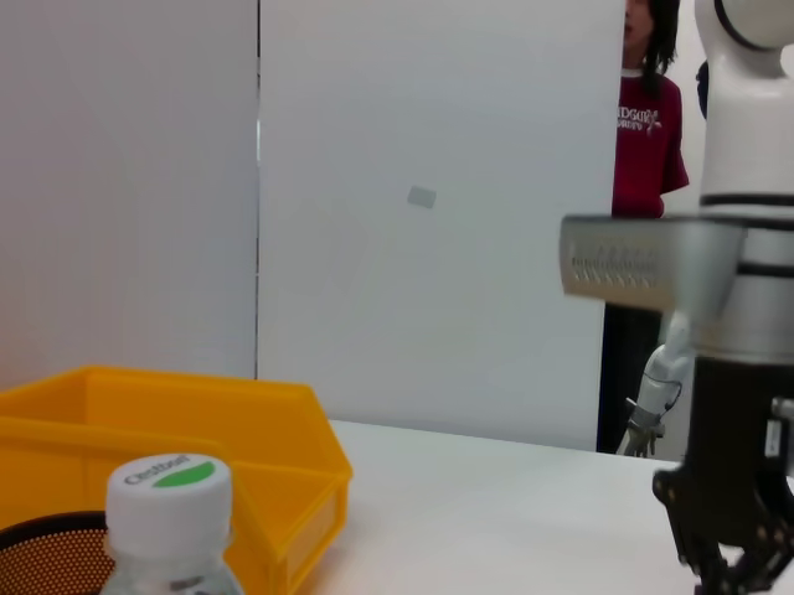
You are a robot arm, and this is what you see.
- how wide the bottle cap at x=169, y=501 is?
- About 1.2 inches.
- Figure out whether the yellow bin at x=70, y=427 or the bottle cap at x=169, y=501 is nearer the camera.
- The bottle cap.
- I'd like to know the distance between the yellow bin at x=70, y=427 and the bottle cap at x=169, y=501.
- About 10.8 inches.
